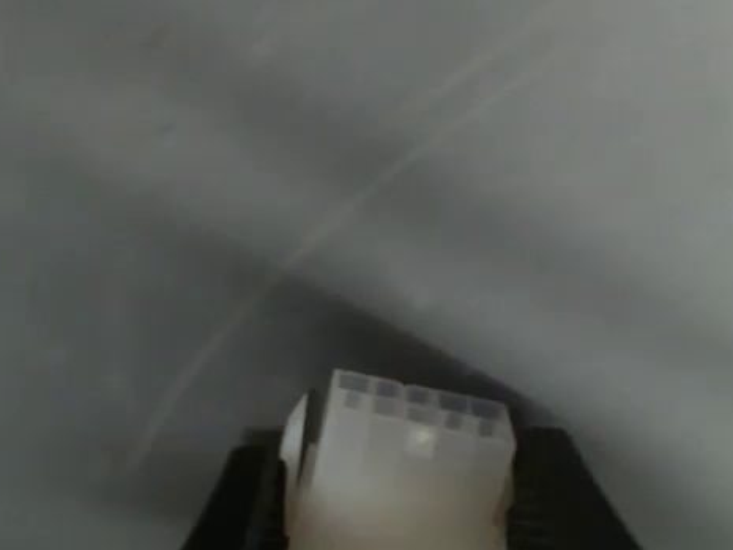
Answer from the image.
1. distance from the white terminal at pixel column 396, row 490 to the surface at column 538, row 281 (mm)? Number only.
31
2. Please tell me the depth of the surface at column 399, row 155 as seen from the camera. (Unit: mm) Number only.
111
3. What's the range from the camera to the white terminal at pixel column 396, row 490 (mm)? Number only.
116
